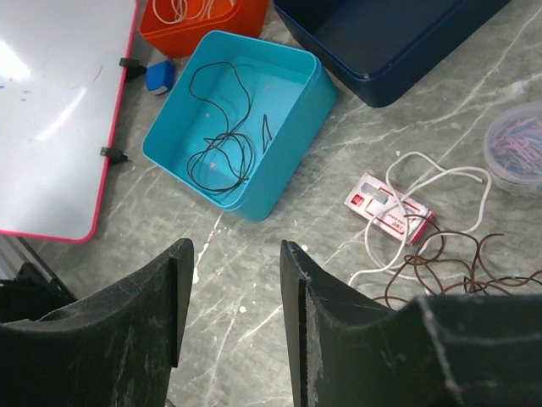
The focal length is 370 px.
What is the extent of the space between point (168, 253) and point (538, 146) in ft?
0.90

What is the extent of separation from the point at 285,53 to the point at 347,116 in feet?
0.32

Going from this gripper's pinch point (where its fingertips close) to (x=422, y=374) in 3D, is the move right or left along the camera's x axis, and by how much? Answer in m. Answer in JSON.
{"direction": "right", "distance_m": 0.029}

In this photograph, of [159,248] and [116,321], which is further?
[159,248]

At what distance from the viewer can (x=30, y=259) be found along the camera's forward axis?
613mm

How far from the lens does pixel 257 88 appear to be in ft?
1.53

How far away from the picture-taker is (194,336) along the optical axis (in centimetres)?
41.5

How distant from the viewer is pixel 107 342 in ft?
0.20

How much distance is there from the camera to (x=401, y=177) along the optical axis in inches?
13.98

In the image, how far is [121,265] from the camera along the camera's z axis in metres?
0.50

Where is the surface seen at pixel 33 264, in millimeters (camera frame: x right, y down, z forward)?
(-407, 104, 603)

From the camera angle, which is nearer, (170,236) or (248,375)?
(248,375)

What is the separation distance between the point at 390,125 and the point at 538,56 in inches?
5.16

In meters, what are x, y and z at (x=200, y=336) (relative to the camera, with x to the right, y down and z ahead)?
(-0.081, 0.150, 0.412)

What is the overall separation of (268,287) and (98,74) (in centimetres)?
43.1

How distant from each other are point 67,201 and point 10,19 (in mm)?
299

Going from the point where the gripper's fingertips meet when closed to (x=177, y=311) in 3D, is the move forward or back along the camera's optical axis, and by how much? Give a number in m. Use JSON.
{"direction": "back", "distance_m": 0.032}

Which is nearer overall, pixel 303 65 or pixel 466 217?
pixel 466 217

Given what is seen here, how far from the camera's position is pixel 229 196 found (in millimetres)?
441

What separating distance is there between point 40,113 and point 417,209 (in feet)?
1.76

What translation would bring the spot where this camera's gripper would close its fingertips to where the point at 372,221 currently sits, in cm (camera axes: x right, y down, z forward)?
(10.4, -0.2, 18.5)

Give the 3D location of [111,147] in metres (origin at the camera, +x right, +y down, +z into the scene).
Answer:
(-0.261, -0.092, 0.583)

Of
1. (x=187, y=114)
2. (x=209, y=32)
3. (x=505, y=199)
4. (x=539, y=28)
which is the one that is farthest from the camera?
(x=187, y=114)

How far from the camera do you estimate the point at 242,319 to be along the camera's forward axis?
0.39m

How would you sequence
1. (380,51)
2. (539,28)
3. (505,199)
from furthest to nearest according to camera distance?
(380,51), (539,28), (505,199)

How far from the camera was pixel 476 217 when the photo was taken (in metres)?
0.32

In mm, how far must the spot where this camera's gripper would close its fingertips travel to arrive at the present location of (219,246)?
290
